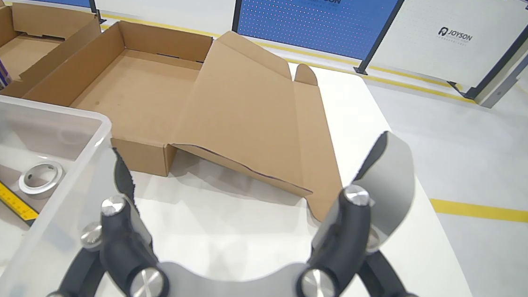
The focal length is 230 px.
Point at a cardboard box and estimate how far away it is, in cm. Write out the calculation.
Position in the image: (236, 111)
Endpoints: (57, 68), (330, 140)
Span in the image = sqrt((330 - 57)^2 + (140 - 68)^2) = 282 px
True span: about 47.9 cm
Distance = focal length * true span / span in the image = 230 * 47.9 / 282 = 39.1 cm
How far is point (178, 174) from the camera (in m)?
0.321
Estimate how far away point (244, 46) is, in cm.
50.6
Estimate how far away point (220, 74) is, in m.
0.407
